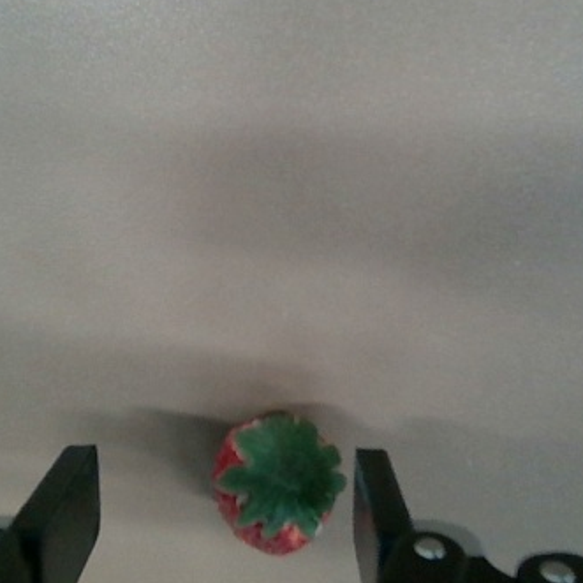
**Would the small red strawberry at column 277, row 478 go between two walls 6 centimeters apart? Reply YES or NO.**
YES

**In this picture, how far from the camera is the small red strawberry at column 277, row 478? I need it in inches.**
6.0 inches

